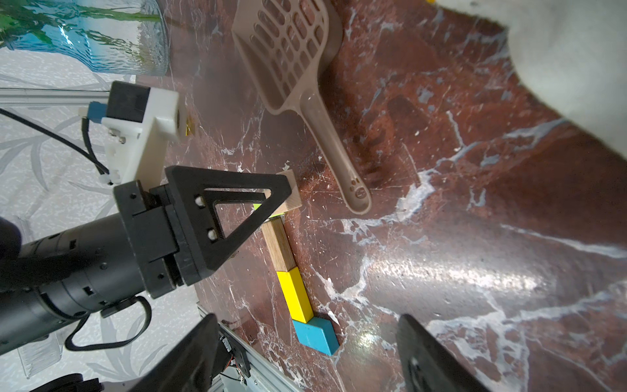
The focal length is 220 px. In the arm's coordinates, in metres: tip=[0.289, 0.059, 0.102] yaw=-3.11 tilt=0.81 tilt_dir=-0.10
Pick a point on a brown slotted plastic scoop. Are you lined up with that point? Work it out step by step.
Brown slotted plastic scoop: pixel (286, 33)
Where the gripper would land if it went straight down: (405, 236)
Offset right in the image ≈ -0.124 m
Offset up in the image ≈ 0.135 m
Image right, in the arm's axes = (cos(yaw), sin(yaw)) = (cos(-3.11), sin(-3.11)) = (-1.000, -0.032)
Image up, in the arm's axes = (-sin(yaw), cos(yaw)) = (0.032, -1.000)
Move = offset right × image right + offset up × image up = -0.124 × (-1.000, -0.032) + 0.135 × (0.032, -1.000) = (0.128, -0.131) m
Goal = tip + move = (0.289, 0.059) + (0.128, -0.131) = (0.417, -0.072) m
Distance to move = √(0.128² + (-0.131)²) = 0.183 m
Lined up (within 0.02 m)? 0.183 ≥ 0.02, so no
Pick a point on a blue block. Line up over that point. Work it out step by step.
Blue block: pixel (316, 335)
Where the gripper would land if it went straight down: (405, 236)
Offset right in the image ≈ -0.072 m
Offset up in the image ≈ -0.144 m
Image right, in the arm's axes = (cos(yaw), sin(yaw)) = (cos(-3.11), sin(-3.11)) = (-1.000, -0.032)
Image up, in the arm's axes = (-sin(yaw), cos(yaw)) = (0.032, -1.000)
Move = offset right × image right + offset up × image up = -0.072 × (-1.000, -0.032) + (-0.144) × (0.032, -1.000) = (0.067, 0.146) m
Goal = tip + move = (0.289, 0.059) + (0.067, 0.146) = (0.356, 0.205) m
Distance to move = √(0.067² + 0.146²) = 0.161 m
Lined up already (within 0.02 m)? 0.161 ≥ 0.02, so no
